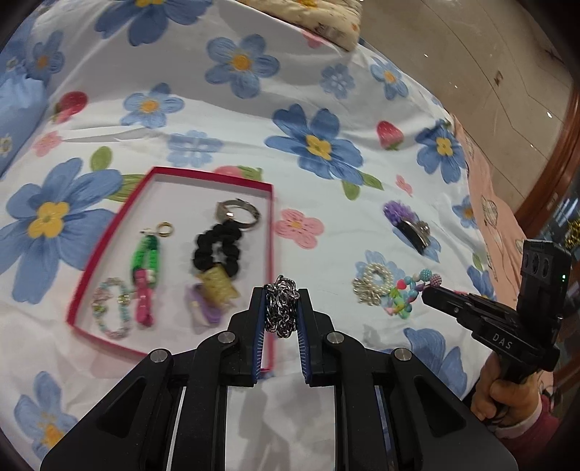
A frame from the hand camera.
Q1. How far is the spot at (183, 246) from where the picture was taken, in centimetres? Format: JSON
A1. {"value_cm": 26.7}

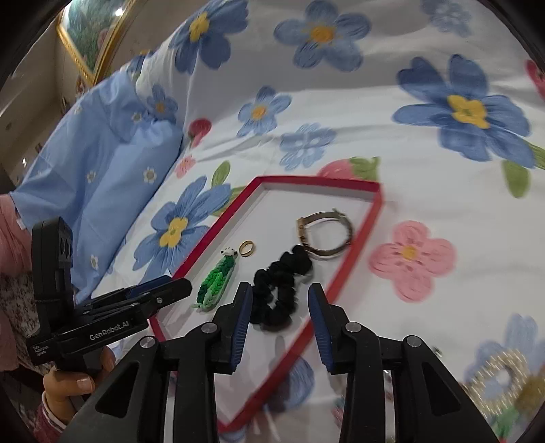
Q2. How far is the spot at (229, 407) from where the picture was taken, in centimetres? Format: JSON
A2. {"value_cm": 14.4}

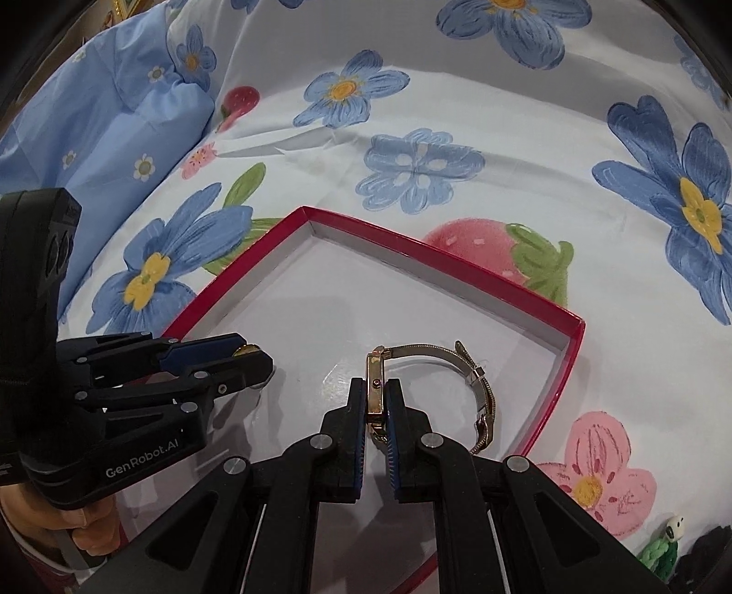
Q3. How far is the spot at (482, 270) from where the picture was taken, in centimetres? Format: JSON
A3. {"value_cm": 13.3}

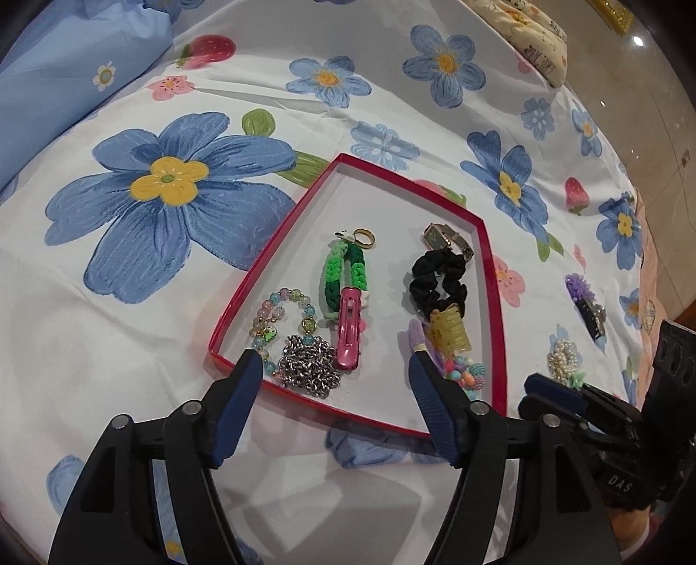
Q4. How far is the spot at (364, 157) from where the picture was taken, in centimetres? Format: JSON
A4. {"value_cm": 35.8}

